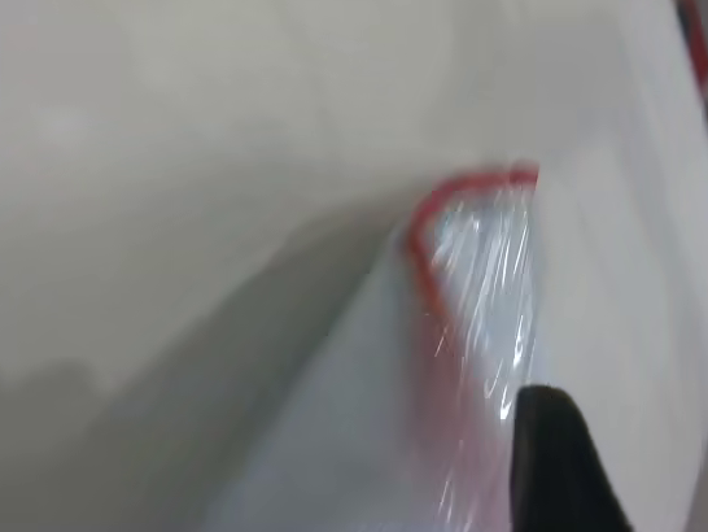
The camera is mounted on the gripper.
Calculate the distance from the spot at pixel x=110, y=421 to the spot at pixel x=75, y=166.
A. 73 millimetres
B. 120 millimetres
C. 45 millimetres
A
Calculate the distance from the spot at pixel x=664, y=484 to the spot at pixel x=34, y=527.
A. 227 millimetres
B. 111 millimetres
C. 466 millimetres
C
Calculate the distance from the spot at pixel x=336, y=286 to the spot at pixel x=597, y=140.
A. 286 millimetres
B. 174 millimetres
A
